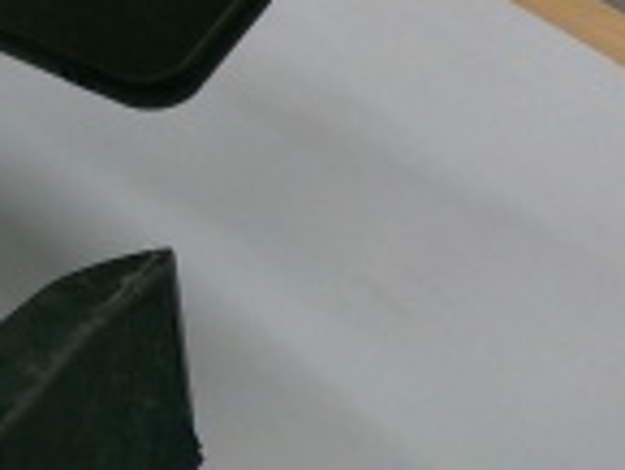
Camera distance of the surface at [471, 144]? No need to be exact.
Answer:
0.39 m
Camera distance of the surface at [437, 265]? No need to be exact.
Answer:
0.33 m
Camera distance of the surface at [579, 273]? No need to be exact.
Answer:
0.34 m
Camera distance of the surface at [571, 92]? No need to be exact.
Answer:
0.43 m
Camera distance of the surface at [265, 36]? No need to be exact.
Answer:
0.44 m
